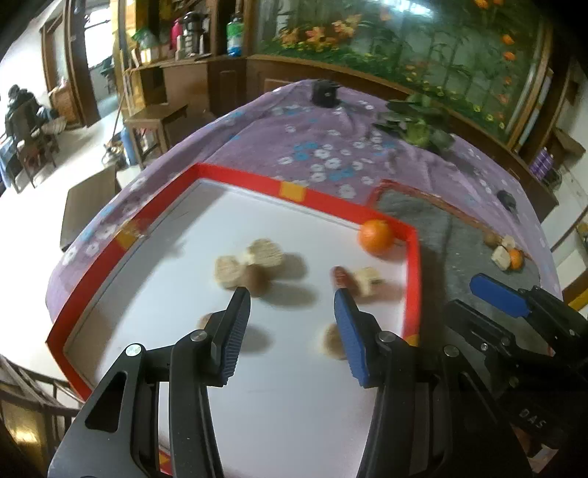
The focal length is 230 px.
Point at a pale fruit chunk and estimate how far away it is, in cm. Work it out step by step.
Location: (229, 269)
Edges: (229, 255), (229, 288)
Apparent span = 288 − 255 = 33 px
True span ≈ 2.5 cm
Distance = focal length × true span / apparent span = 230 × 2.5 / 33 = 17.4 cm
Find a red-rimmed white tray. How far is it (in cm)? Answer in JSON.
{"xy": [293, 412], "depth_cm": 11.9}
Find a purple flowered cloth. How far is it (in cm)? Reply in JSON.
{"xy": [280, 136], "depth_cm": 35.1}
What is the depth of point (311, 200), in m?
0.232
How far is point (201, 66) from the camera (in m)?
1.008
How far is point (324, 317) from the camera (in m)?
0.166
